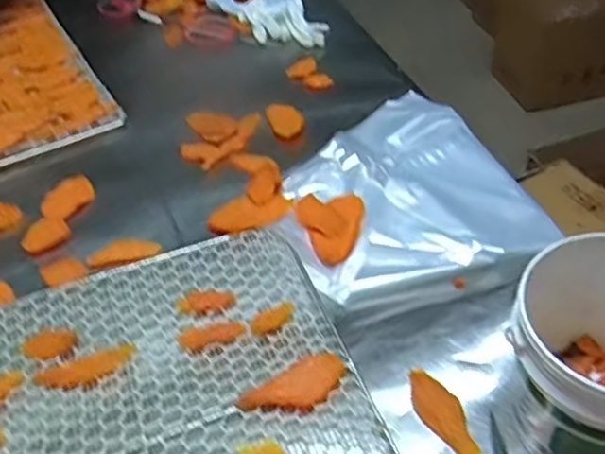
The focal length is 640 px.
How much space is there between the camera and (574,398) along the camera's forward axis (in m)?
0.51

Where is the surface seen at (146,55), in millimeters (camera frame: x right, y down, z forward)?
(-279, -310, 1230)

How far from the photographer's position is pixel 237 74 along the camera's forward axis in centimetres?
120.3

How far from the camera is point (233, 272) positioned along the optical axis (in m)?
0.84

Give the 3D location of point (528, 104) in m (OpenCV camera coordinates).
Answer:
(0.722, -0.390, 1.988)

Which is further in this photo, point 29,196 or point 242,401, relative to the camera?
point 29,196

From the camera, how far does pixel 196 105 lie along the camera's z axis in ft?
3.75

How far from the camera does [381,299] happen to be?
31.46 inches

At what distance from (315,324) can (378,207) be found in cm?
22.6

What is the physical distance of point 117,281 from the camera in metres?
0.84

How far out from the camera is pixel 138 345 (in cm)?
77.0

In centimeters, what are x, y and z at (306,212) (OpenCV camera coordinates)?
(0.8, -2.0, 90.3)

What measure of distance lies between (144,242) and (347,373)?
0.34 metres

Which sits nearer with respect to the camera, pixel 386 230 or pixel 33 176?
pixel 386 230

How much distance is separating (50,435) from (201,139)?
510 millimetres

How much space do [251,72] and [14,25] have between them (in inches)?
17.70

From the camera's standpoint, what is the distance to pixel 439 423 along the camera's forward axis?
664 millimetres

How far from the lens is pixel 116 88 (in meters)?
1.19

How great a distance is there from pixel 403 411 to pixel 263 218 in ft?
1.13

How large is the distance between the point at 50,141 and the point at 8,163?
0.07 meters

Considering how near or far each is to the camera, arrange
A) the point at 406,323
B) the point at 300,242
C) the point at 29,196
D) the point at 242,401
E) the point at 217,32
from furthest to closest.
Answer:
1. the point at 217,32
2. the point at 29,196
3. the point at 300,242
4. the point at 406,323
5. the point at 242,401

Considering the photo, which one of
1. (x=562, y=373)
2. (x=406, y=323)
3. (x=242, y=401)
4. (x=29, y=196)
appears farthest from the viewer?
(x=29, y=196)

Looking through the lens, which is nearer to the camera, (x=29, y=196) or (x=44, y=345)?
(x=44, y=345)
